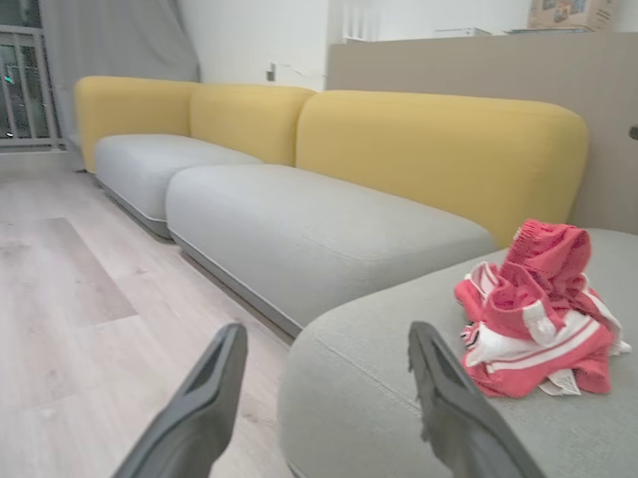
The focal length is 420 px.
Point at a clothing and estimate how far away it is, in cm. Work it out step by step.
Position in the image: (542, 334)
Opposite edges: (469, 318), (603, 302)
Apparent size = √((603 - 469)² + (318 - 302)²) = 135 px
Physical size ≈ 15.0 cm
Distance = focal length · physical size / apparent size = 420 · 15.0 / 135 = 46.7 cm
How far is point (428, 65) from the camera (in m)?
1.622
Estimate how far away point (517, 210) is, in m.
1.174
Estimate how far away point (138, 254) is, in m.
1.675
